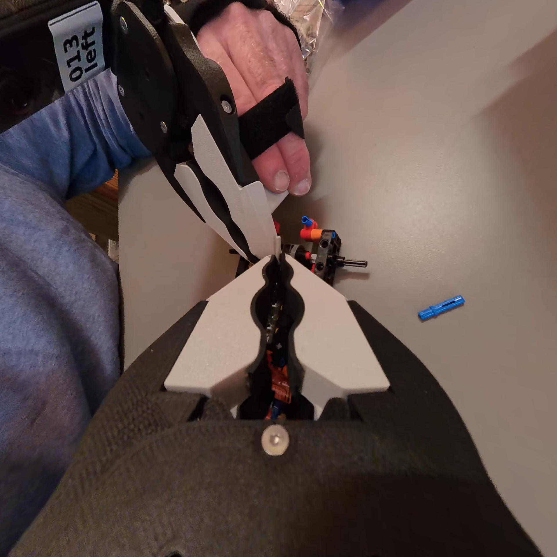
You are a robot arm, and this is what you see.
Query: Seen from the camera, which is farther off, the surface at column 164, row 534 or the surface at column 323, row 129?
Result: The surface at column 323, row 129, I'd say.
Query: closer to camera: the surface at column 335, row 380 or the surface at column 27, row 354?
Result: The surface at column 335, row 380 is nearer.
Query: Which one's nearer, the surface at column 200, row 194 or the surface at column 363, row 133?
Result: The surface at column 200, row 194 is nearer.
